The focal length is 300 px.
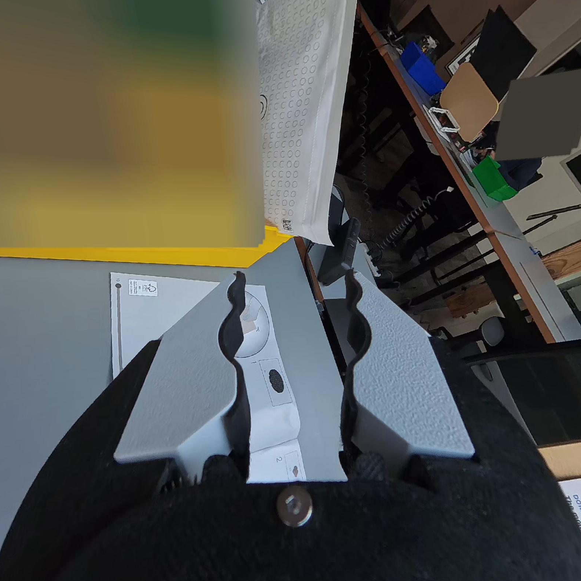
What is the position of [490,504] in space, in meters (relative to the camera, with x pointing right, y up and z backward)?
(0.037, -0.039, -0.051)

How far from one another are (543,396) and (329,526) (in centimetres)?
122.2

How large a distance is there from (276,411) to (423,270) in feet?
6.152

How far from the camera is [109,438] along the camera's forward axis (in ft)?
0.214

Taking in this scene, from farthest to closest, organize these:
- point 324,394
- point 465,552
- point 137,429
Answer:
point 324,394 → point 137,429 → point 465,552

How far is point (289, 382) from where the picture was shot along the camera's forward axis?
35.6 cm

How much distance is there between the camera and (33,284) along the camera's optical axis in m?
0.254

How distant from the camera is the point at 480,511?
50 mm

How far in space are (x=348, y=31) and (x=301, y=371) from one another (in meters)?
0.336

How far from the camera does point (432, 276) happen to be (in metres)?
2.640

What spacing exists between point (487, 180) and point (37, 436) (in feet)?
6.732

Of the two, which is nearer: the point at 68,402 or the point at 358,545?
the point at 358,545

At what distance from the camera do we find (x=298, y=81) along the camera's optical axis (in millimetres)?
278

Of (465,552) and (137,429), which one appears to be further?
(137,429)

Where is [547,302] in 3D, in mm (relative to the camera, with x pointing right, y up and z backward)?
(1239, -63, -1376)

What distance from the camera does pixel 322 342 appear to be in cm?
41.8

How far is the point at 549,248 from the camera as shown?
3.462 meters

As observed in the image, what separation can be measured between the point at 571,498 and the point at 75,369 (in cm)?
43.9

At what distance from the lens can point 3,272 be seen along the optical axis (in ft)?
0.808

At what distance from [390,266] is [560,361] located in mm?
1457

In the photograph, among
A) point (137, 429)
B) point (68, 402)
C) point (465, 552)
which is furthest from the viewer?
point (68, 402)

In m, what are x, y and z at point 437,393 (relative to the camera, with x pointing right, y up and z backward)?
(0.037, -0.026, -0.073)

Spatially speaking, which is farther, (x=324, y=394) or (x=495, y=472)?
(x=324, y=394)
